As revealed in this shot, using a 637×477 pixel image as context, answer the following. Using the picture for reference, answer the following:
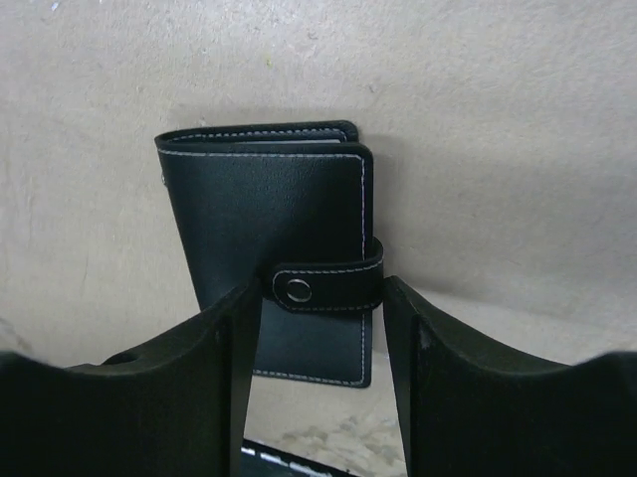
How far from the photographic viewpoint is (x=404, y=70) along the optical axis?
12.0cm

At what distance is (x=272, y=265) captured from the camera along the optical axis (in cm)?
14.1

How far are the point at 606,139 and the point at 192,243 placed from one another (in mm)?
141

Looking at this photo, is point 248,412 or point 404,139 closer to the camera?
point 404,139

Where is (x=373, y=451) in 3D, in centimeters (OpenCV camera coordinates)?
(2.6, 11.3, 21.1)

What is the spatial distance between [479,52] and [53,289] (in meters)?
0.23

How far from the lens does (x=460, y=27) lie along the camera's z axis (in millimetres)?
111

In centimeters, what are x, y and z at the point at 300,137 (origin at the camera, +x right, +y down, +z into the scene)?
(-0.8, -3.5, 13.0)

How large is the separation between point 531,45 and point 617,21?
0.02 metres

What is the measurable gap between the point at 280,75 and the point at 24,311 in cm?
21.3

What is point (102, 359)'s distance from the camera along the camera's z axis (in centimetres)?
23.2

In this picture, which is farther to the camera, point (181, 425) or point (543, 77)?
point (543, 77)

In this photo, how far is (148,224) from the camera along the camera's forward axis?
17.4cm

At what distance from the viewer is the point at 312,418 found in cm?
21.0

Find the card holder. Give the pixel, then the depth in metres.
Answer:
(269, 204), 0.130 metres

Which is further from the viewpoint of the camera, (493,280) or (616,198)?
(493,280)

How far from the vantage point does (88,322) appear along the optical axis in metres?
0.22

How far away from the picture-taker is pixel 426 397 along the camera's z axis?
0.09 meters
